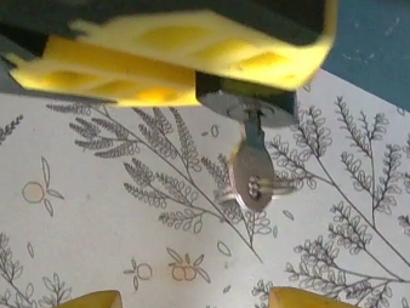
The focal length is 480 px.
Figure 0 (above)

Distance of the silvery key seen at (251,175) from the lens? The silvery key seen at (251,175) sits about 11.2 centimetres away.
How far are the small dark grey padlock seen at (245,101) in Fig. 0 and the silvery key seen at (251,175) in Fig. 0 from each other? Roughly 1.9 centimetres in a straight line.
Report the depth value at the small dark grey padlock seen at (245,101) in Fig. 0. Estimated at 10.3 centimetres.
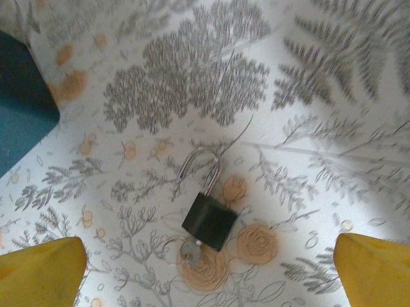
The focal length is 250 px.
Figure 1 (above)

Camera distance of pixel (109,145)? Somewhere near 21.7 centimetres.
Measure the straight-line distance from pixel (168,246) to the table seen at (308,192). Best guess: 10.6 centimetres.
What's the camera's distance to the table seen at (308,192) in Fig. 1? 16.2 centimetres, roughly.
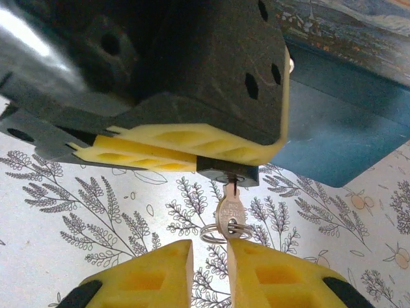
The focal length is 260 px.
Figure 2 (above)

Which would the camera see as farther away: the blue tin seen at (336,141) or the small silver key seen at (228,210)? The blue tin is deeper.
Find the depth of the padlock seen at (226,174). Roughly 9.1 centimetres.
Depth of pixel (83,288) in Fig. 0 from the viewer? Its depth is about 17.7 centimetres.
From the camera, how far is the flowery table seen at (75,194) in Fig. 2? It's about 14.1 centimetres away.
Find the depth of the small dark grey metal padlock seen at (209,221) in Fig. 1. 16.6 centimetres.
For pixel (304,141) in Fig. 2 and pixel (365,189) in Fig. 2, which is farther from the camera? Pixel (365,189) in Fig. 2 is the farther one.
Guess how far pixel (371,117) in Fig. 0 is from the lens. 18.6 centimetres, roughly.
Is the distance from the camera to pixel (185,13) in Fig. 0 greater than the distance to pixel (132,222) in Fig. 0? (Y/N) N
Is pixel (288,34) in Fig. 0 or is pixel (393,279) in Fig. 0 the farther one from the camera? Pixel (393,279) in Fig. 0 is further.
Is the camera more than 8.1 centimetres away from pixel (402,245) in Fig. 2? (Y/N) Y
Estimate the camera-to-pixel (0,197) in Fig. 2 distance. Close to 13.1 centimetres.
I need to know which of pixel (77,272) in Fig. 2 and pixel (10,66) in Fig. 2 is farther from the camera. Pixel (77,272) in Fig. 2 is the more distant one.
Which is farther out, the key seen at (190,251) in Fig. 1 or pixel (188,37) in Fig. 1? Pixel (188,37) in Fig. 1 sits farther back.
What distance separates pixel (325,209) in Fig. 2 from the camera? Depth: 17.9 centimetres.
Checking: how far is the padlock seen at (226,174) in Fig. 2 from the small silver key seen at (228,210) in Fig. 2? That's roughly 1.3 centimetres.
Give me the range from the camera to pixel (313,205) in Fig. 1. That's 16.0 centimetres.
